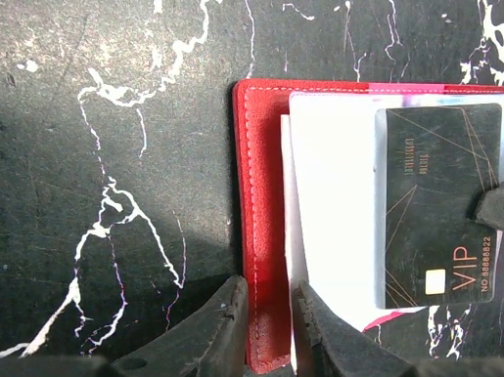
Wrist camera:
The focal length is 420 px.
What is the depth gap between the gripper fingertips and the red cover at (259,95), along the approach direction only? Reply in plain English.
Roughly 4.0 centimetres ahead of the tips.
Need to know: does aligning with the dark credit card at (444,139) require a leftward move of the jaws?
No
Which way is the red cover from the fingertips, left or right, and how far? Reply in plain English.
Roughly 0.2 centimetres to the left.
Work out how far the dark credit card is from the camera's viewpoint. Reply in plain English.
About 16.6 centimetres from the camera.
